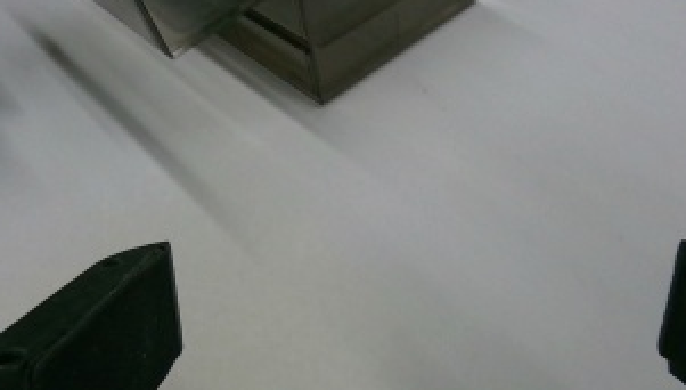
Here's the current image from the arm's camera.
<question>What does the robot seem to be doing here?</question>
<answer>Unclear, the gripper is open and empty</answer>
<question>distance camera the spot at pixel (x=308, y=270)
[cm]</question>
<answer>21.1</answer>
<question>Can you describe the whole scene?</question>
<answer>A plain, pale surface fills most of the view, with soft shadows falling across it. At the top, partly cut off, is something dark and see-through with straight edges and a sharp corner. Two black gripper fingers show at the lower left and right edges, with nothing between them.</answer>
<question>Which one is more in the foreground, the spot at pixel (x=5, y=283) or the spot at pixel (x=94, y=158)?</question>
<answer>spot at pixel (x=5, y=283)</answer>
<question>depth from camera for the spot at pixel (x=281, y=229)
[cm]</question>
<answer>22.7</answer>
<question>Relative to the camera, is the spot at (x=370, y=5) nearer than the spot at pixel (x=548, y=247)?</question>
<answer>no</answer>
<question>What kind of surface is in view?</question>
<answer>It is a plain, smooth, whitish-grey surface.</answer>
